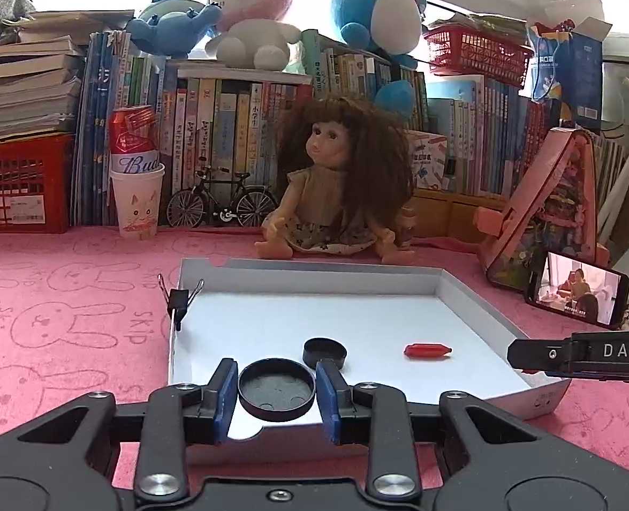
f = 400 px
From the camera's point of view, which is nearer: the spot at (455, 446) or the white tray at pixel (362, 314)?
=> spot at (455, 446)
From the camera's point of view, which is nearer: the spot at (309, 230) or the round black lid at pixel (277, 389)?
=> round black lid at pixel (277, 389)
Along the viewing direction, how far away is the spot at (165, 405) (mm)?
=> 85
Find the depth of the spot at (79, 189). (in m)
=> 0.521
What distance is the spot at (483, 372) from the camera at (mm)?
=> 327
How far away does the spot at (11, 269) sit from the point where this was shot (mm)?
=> 369
